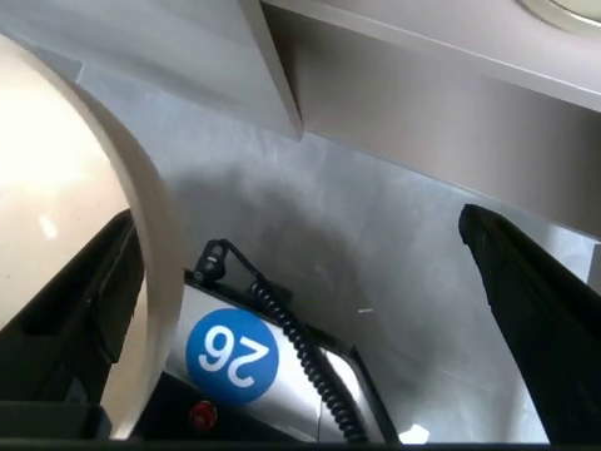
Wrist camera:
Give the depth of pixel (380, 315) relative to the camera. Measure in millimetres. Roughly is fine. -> 633 mm
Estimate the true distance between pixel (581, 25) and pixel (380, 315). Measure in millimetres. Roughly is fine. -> 507 mm
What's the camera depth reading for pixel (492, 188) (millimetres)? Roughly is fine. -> 574 mm
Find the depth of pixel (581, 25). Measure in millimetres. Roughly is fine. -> 177 mm
